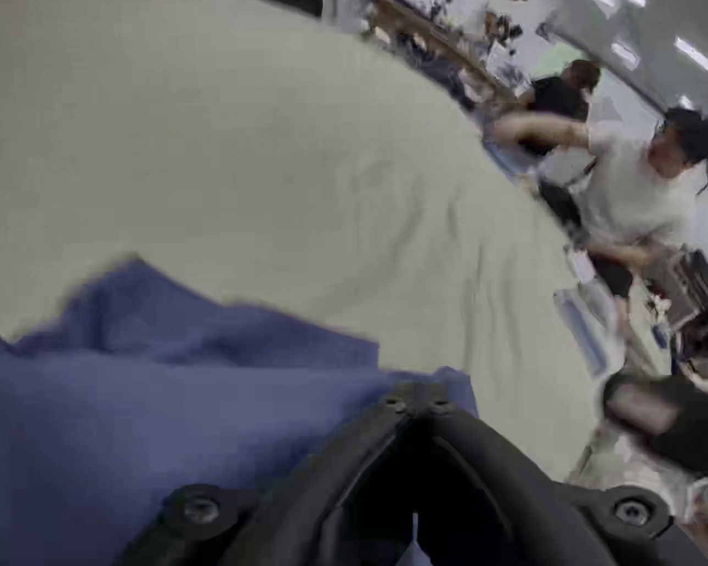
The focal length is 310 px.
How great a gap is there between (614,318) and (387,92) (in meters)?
0.650

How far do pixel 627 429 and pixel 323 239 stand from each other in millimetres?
239

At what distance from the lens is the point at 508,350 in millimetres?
269

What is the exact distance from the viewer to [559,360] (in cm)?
31.5

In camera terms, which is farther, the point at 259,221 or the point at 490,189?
the point at 490,189

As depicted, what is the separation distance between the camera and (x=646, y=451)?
0.113m

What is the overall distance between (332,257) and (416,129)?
1.294ft

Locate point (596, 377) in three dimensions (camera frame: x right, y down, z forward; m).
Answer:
(0.337, 0.150, 0.345)

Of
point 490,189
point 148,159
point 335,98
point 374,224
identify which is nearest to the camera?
point 148,159

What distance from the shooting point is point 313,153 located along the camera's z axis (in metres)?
0.282

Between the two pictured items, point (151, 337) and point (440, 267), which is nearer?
point (151, 337)

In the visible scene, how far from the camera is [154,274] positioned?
0.142 m

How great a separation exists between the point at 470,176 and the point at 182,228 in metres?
0.486

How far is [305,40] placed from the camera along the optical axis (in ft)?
1.639

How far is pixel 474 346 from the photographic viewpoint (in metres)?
0.248

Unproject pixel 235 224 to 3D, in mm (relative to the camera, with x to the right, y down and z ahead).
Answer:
(-76, -35, 190)

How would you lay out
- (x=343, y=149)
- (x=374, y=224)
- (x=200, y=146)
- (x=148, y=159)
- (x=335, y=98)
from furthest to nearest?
(x=335, y=98), (x=343, y=149), (x=374, y=224), (x=200, y=146), (x=148, y=159)

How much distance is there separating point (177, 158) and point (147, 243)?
76 millimetres

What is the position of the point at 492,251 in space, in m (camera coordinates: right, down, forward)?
(0.176, -0.038, 0.371)

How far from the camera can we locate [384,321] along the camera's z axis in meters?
0.212

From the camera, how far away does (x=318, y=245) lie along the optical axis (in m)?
0.220

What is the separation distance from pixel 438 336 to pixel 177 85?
0.320m

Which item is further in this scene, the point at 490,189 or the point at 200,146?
the point at 490,189
